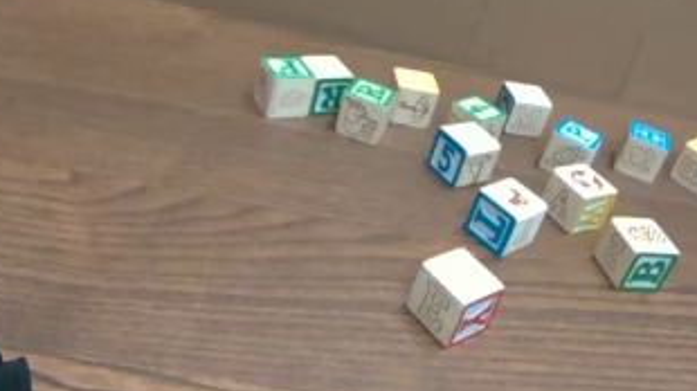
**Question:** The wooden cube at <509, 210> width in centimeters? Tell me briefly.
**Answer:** Roughly 3.8 cm.

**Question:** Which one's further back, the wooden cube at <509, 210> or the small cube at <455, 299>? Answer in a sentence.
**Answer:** The wooden cube lies farther out.

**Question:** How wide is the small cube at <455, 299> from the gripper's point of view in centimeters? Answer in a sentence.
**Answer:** I'd estimate 4.2 cm.

